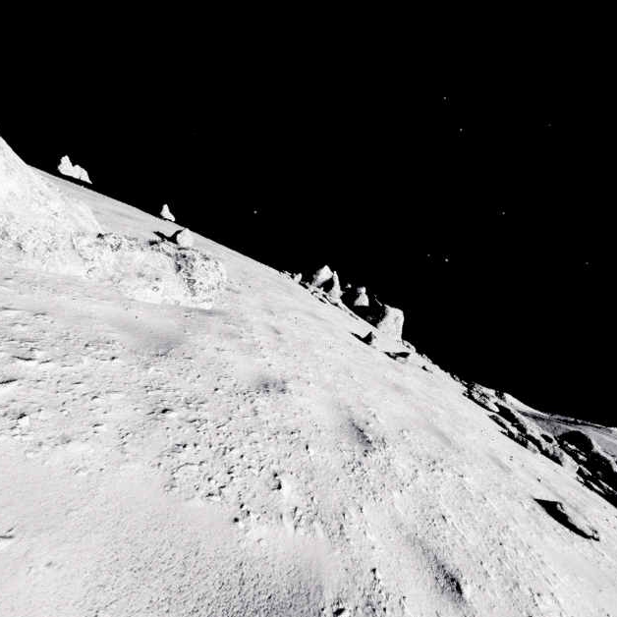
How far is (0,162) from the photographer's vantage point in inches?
125

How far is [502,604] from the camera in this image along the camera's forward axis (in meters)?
1.88

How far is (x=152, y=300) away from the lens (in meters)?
4.10

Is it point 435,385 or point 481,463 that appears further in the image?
point 435,385

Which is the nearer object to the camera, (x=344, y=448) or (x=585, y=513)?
(x=344, y=448)

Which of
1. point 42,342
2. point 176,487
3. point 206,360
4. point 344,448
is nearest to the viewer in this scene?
point 176,487

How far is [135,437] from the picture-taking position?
5.78 ft

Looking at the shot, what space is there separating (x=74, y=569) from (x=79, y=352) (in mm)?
1620

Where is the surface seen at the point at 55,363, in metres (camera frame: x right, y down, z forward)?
(-1.65, 0.36, 2.06)

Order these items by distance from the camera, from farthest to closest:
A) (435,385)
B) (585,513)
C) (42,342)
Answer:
(435,385), (585,513), (42,342)

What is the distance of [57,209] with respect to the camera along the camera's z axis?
11.6ft

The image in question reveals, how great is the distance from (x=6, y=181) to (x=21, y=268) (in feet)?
2.89

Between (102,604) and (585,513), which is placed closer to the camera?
(102,604)

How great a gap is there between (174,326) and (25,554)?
2817 mm

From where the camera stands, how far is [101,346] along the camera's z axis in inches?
99.6

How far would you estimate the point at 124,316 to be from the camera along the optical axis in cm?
331

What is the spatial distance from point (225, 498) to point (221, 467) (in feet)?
0.76

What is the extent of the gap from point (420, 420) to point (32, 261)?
5.49 metres

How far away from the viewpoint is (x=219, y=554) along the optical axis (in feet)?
4.43

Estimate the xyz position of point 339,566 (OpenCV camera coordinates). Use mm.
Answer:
(158, 1305, 1582)

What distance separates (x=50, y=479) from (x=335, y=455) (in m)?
1.92

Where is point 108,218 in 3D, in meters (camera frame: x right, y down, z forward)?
(-5.17, -2.32, 8.16)

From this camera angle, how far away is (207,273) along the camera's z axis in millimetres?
4805
